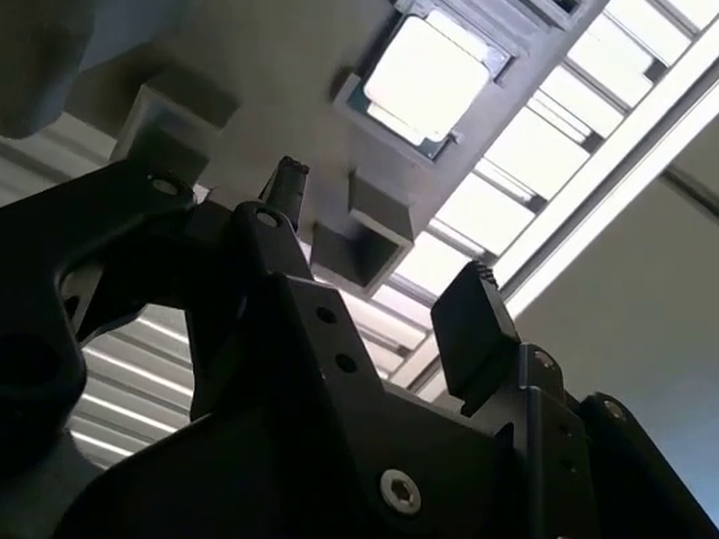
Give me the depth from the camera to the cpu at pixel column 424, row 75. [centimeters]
Approximately 22cm.
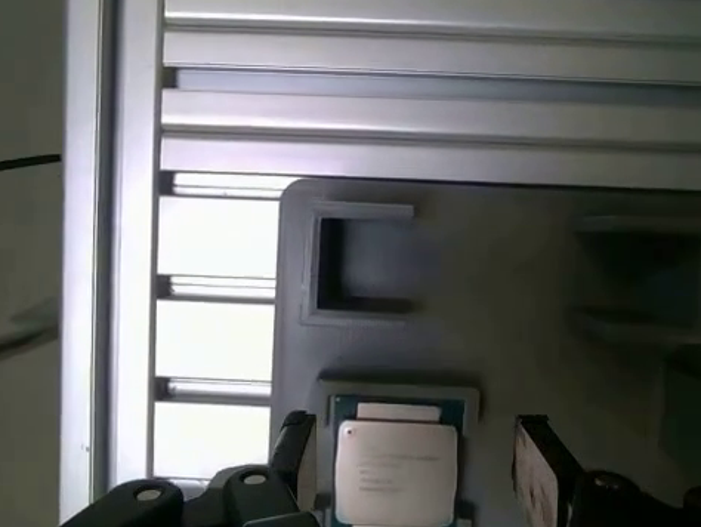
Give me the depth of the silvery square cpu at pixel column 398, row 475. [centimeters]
Approximately 20cm.
